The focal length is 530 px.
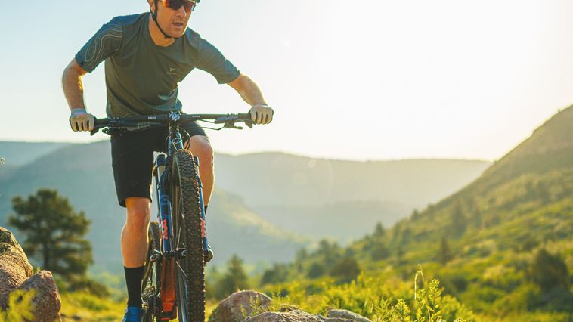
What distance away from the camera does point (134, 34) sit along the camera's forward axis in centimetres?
443

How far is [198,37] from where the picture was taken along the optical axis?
15.4 ft

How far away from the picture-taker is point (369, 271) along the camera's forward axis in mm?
73513

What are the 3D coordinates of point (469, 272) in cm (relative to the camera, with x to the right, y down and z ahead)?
(1919, 1180, 5660)

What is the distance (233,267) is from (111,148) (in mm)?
43280

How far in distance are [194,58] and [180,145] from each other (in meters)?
0.87

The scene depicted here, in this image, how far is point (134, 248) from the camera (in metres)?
4.46

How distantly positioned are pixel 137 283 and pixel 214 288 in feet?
123

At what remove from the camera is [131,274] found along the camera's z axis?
450cm

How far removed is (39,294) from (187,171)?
1.32 m

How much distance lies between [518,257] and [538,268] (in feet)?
42.7

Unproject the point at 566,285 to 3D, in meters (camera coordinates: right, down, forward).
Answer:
(23.38, 10.50, 45.60)

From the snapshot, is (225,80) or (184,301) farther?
(225,80)

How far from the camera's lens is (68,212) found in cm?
3559

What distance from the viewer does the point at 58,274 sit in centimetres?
3538

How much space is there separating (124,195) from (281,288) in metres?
3.34

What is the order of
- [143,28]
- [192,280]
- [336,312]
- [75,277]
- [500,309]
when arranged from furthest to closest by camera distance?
[500,309] > [75,277] > [336,312] > [143,28] > [192,280]

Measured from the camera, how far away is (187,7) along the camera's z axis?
4.28 metres

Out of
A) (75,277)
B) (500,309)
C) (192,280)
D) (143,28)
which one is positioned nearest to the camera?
(192,280)

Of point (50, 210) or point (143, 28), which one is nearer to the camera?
point (143, 28)

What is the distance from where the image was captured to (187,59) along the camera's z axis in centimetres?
462

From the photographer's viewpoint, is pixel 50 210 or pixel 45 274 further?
pixel 50 210

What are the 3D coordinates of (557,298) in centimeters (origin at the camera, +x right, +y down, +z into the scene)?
(2162, 1112, 4345)
